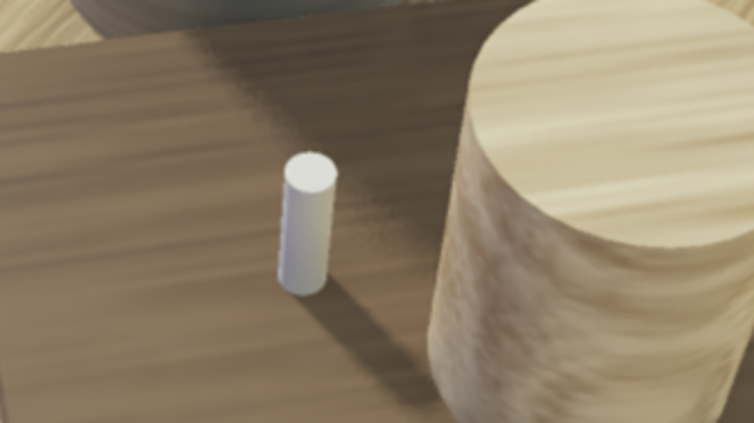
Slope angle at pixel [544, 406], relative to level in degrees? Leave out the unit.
90
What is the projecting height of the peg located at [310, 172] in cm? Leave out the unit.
2.5
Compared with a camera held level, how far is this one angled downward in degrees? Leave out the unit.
51
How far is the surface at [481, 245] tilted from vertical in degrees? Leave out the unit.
0
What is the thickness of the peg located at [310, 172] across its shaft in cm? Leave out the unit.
0.7
